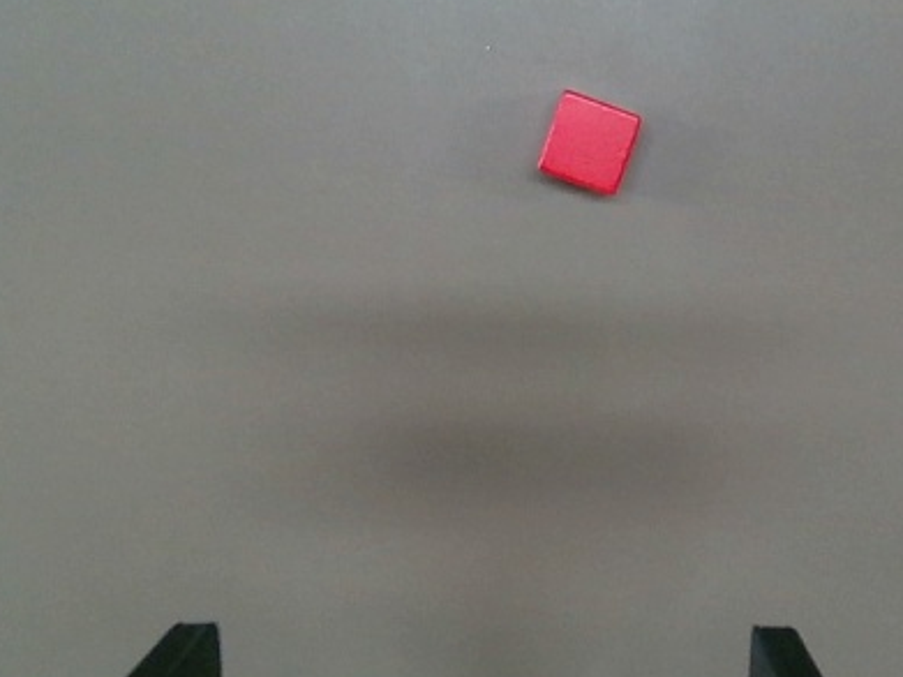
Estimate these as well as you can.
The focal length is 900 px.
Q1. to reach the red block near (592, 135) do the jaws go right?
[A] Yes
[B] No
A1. A

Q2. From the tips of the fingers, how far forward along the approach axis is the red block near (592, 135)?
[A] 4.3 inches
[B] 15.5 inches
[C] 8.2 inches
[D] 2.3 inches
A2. B

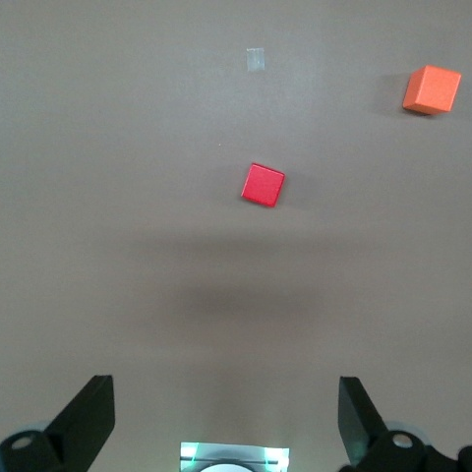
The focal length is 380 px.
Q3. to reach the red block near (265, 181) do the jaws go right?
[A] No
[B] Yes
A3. B

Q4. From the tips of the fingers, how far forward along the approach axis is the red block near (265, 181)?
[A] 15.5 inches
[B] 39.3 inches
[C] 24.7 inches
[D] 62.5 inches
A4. A

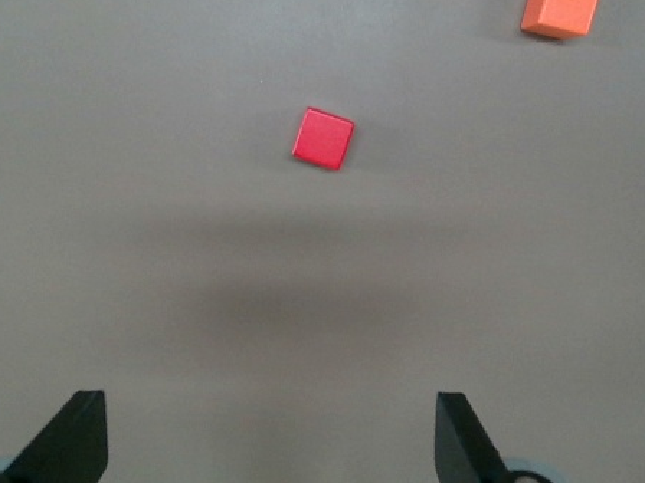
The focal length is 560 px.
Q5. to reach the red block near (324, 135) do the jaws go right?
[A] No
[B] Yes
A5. B

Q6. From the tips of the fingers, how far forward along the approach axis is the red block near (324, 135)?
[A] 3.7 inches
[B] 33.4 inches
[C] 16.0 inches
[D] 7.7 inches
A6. C

